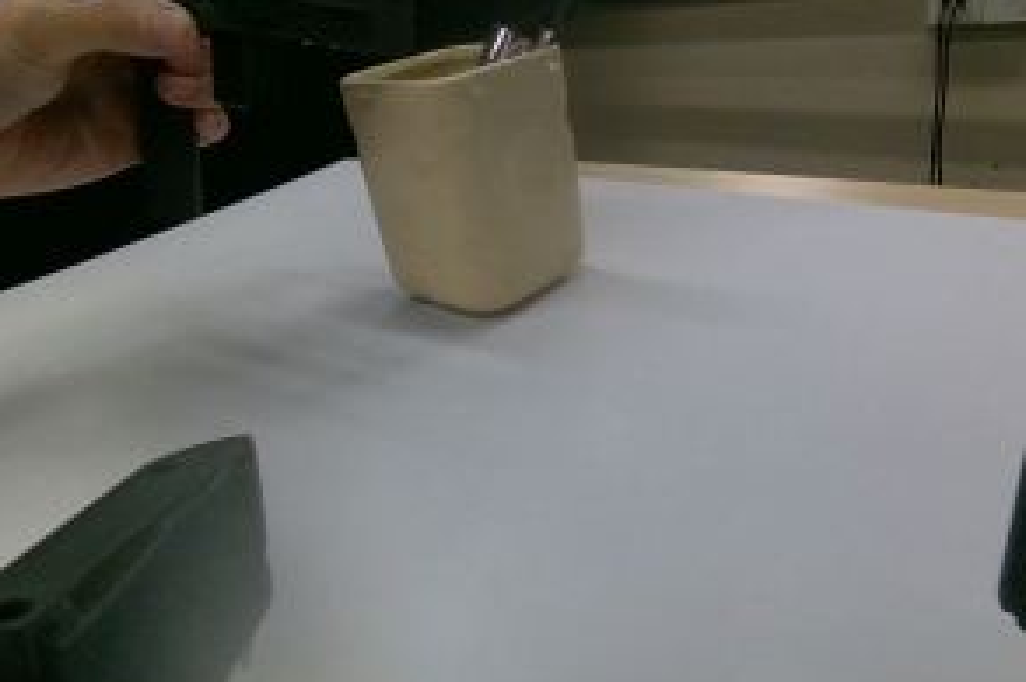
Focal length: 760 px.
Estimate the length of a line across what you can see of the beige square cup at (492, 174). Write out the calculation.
Physical size ~ 9.6 cm
Edges: (373, 204), (573, 154)
Apparent size = sqrt((573 - 373)**2 + (204 - 154)**2) = 206 px
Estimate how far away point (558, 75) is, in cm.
33.6
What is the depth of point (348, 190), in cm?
59.9
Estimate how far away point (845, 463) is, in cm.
23.6
